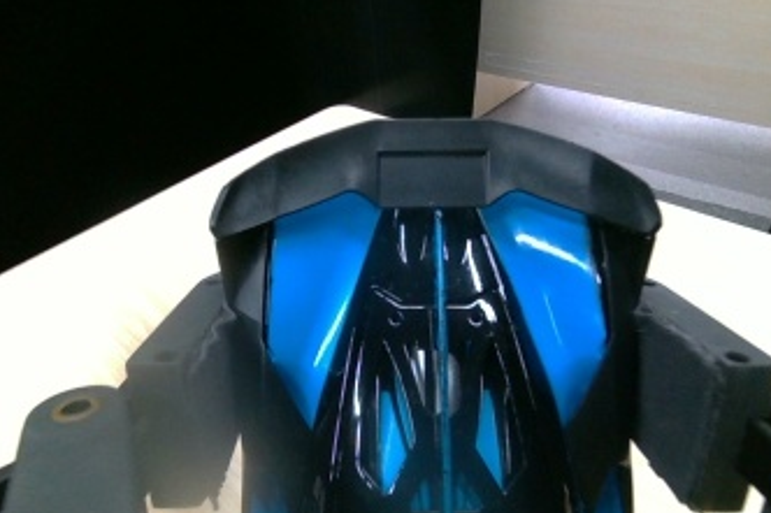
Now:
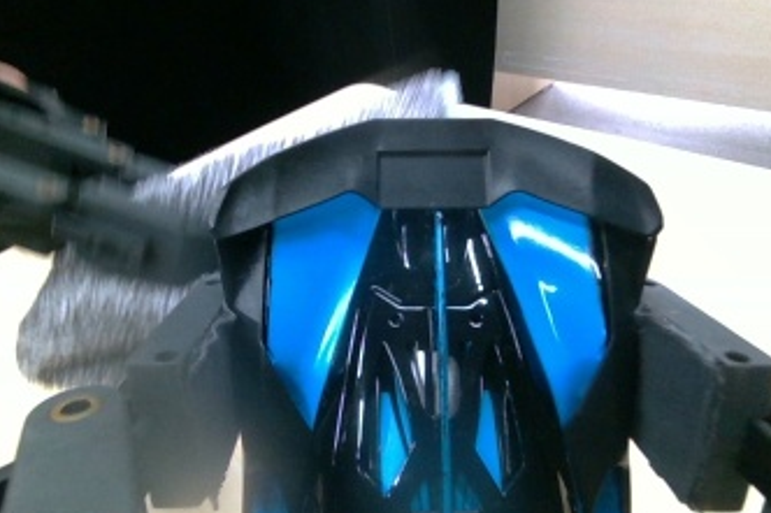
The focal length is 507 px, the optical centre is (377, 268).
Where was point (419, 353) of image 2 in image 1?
moved
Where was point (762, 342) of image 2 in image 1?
hidden
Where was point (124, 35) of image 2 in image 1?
[92, 42]
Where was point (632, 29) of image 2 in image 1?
[614, 35]
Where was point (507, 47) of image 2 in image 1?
[489, 48]
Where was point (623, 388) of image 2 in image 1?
on the gripper
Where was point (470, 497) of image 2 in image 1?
moved
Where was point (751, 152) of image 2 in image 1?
[726, 160]
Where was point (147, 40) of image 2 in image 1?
[117, 47]
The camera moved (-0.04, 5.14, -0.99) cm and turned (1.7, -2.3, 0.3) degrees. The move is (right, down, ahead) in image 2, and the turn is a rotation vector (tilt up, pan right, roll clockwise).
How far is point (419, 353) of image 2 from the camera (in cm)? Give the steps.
Match in image 1: it moved, so can't triangulate
Depth ~ 8.3 cm
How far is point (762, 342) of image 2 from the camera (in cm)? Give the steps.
Match in image 1: hidden, so can't triangulate
Depth ~ 26.2 cm
